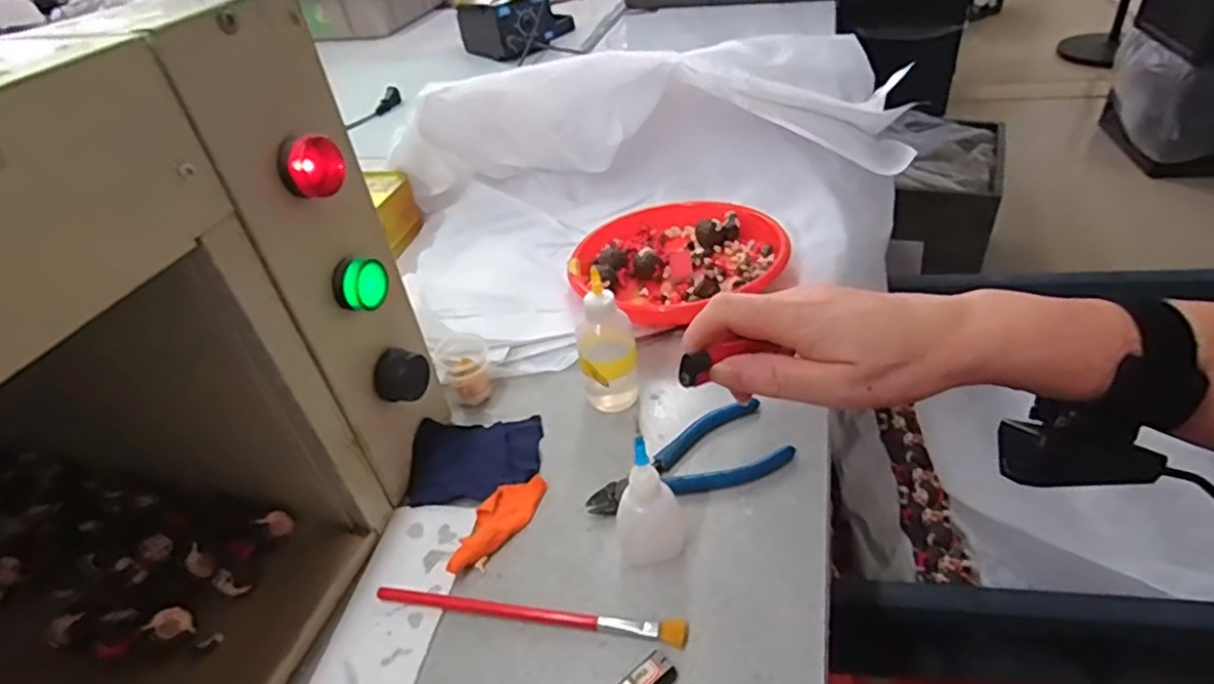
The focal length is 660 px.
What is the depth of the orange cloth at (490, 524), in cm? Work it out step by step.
Opposite edges: (446, 569), (545, 480)
Physical size across the line of sight ≈ 7.8 cm
Size in the image = √((545 − 446)² + (569 − 480)²) = 133 px
Depth = focal length × physical size ÷ size in the image = 660 × 7.8 ÷ 133 = 38.7 cm
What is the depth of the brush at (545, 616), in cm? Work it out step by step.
Opposite edges: (381, 586), (687, 635)
Physical size across the line of sight ≈ 16.2 cm
Size in the image = √((687 − 381)² + (635 − 586)²) = 310 px
Depth = focal length × physical size ÷ size in the image = 660 × 16.2 ÷ 310 = 34.5 cm
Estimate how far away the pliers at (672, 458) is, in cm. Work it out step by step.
Opposite edges: (590, 513), (791, 446)
Physical size across the line of sight ≈ 13.0 cm
Size in the image = √((791 − 590)² + (513 − 446)²) = 212 px
Depth = focal length × physical size ÷ size in the image = 660 × 13.0 ÷ 212 = 40.5 cm
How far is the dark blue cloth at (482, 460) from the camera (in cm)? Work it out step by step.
Opposite edges: (411, 463), (540, 459)
Physical size across the line of sight ≈ 8.4 cm
Size in the image = √((540 − 411)² + (463 − 459)²) = 129 px
Depth = focal length × physical size ÷ size in the image = 660 × 8.4 ÷ 129 = 43.0 cm
